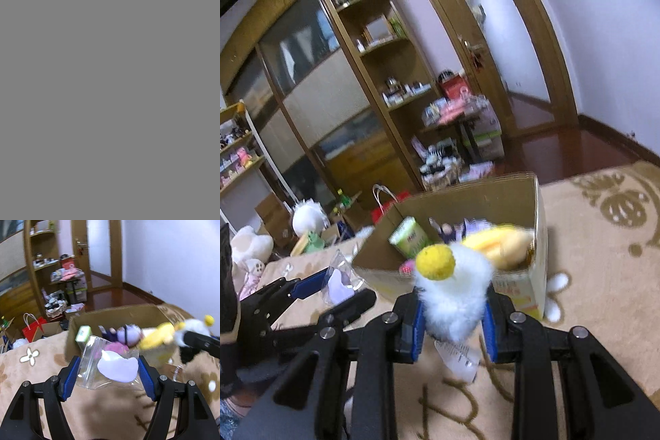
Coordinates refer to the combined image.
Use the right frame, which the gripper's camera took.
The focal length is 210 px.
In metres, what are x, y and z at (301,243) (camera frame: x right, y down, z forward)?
(-0.703, 0.115, 0.887)

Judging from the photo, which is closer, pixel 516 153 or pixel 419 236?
pixel 419 236

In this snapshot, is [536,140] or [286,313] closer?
[286,313]

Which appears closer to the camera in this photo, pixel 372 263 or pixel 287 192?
pixel 372 263

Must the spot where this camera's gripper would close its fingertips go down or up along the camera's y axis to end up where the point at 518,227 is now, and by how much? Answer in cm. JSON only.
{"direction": "up", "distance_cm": 2.8}

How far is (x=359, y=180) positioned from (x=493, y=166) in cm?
102.8

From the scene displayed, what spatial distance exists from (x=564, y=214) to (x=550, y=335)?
29.5 centimetres

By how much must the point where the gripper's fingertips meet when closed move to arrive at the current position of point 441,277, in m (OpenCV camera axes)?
(-0.009, -0.016, -0.044)

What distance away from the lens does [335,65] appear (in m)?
0.944

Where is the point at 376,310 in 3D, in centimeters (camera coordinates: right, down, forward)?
(-11.5, 15.8, 33.3)

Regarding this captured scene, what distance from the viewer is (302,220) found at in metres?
1.014

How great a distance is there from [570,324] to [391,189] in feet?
5.015

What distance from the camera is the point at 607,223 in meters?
0.244

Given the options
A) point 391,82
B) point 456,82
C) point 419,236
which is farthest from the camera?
point 456,82

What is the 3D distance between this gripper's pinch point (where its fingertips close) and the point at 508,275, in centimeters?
5.1

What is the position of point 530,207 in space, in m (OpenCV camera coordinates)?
(0.123, -0.017, 0.266)

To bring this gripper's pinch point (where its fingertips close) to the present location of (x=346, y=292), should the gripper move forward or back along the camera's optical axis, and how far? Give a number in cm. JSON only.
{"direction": "forward", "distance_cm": 3.0}

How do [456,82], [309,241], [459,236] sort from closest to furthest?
1. [459,236]
2. [309,241]
3. [456,82]

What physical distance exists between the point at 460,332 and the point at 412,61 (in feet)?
5.155

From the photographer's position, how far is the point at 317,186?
1651mm

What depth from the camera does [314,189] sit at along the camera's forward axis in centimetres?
167.7

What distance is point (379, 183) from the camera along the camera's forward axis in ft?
5.098

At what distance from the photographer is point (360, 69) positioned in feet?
3.186

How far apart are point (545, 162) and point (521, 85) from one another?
115.4cm

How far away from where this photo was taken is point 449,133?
57.73 inches

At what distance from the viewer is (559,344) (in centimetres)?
5.9

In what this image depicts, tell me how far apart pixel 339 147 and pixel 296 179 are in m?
0.598
